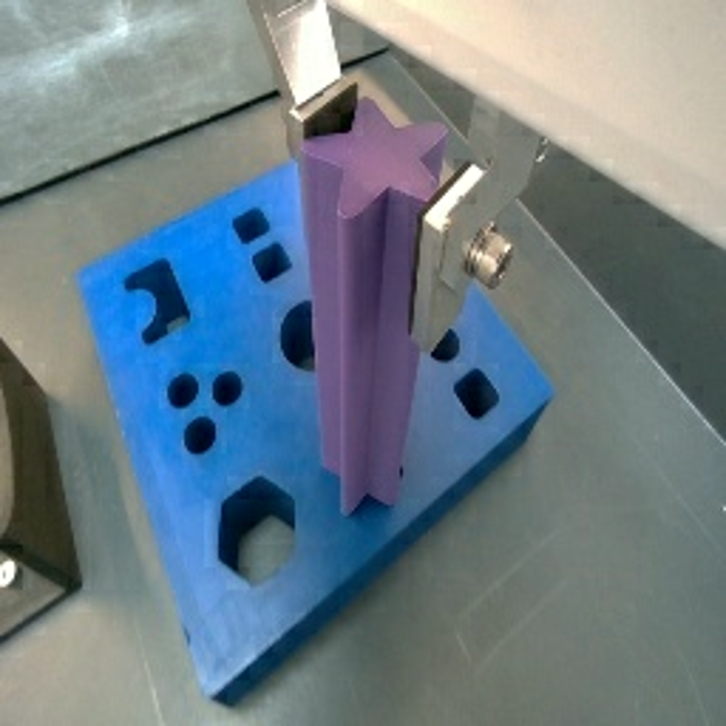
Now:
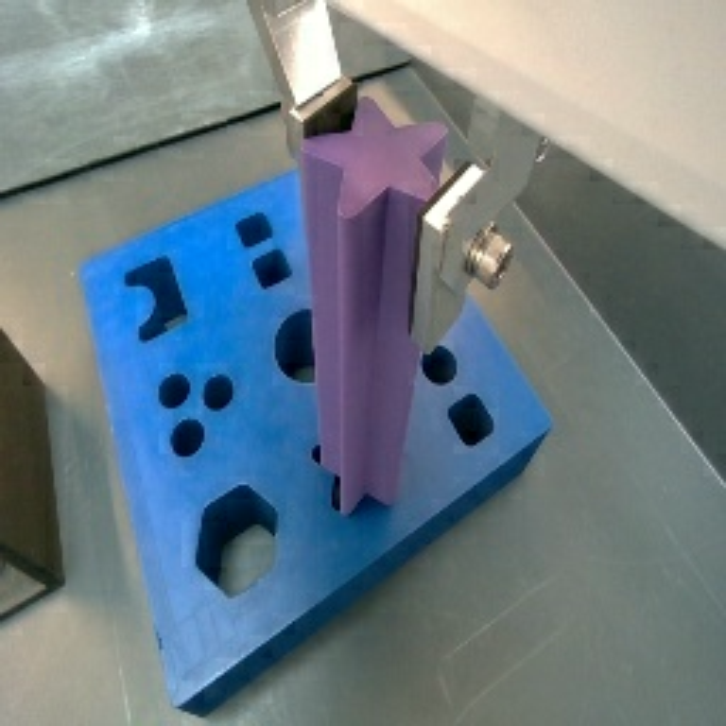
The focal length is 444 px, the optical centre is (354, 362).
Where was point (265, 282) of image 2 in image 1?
[265, 276]
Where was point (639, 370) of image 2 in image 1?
[628, 333]
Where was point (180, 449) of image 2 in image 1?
[193, 447]
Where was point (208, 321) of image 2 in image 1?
[212, 319]
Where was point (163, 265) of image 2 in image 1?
[162, 267]
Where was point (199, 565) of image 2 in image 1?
[221, 558]
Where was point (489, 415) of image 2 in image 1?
[492, 386]
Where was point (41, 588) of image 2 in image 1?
[60, 591]
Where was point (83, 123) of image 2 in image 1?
[66, 129]
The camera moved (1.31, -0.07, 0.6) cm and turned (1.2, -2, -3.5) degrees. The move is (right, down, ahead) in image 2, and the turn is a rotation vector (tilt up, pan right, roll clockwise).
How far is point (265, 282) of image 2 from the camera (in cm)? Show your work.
Match in image 1: (265, 276)
Lens distortion: small, but non-square pixels can throw off triangulation
Depth ~ 32.4 cm
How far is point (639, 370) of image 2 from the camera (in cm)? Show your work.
Match in image 1: (628, 333)
Lens distortion: small
Corrected for the turn = (628, 333) rotated by (-1.2, 2, 3.5) degrees = (651, 359)
Shift in x = 651 - 639 = 12 px
Pixels from centre = 651 - 354 = 297 px
Depth = (focal length * move right - pixels from centre * move ahead) / shift = (444 * 1.31 - 297 * 0.6) / 12 = (581.64 - 178.2) / 12 = 403.44 / 12 = 33.6 cm
